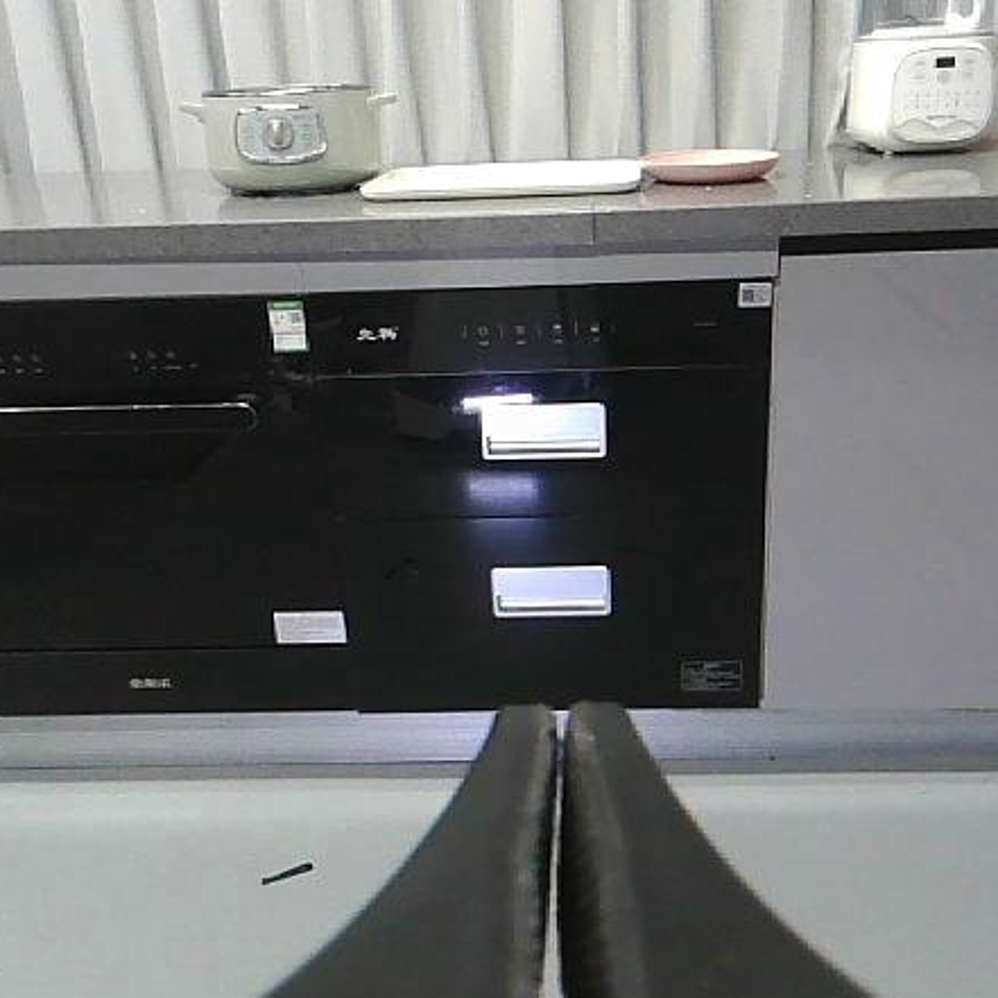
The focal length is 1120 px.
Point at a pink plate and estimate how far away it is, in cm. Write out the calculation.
Position in the image: (682, 168)
Edges: (643, 166), (772, 166)
Size in the image = 772 - 643 = 129 px
Actual size ≈ 17.4 cm
Distance from the camera = focal length · actual size / size in the image = 1120 · 17.4 / 129 = 151.1 cm
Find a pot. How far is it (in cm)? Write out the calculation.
Position in the image: (299, 136)
Edges: (207, 138), (379, 138)
Size in the image = 379 - 207 = 172 px
Actual size ≈ 23.4 cm
Distance from the camera = focal length · actual size / size in the image = 1120 · 23.4 / 172 = 152.4 cm
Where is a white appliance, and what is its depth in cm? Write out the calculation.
Position in the image: (922, 55)
Edges: (849, 75), (994, 75)
Size in the image = 994 - 849 = 145 px
Actual size ≈ 21.5 cm
Distance from the camera = focal length · actual size / size in the image = 1120 · 21.5 / 145 = 166.1 cm
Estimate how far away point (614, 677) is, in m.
1.62
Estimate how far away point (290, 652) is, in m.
1.61
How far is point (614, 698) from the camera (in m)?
1.63
